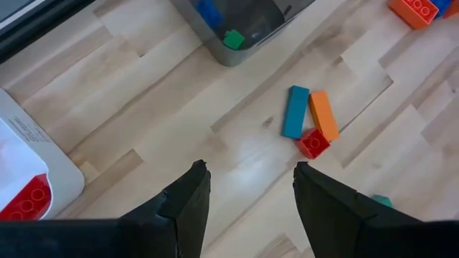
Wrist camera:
Wedging a spacer between the orange block at (319, 103) and the green block at (233, 40), should it be placed just right or left of the green block at (233, 40) in the image?
1) left
2) right
2
To line the green block at (233, 40) up vertically with the orange block at (319, 103) in the picture, must the green block at (233, 40) slide to the left?
1) yes
2) no
2
If this photo were printed across a two-page spread, which page would the red block at (313, 143) be on, right or left?
1) left
2) right
2
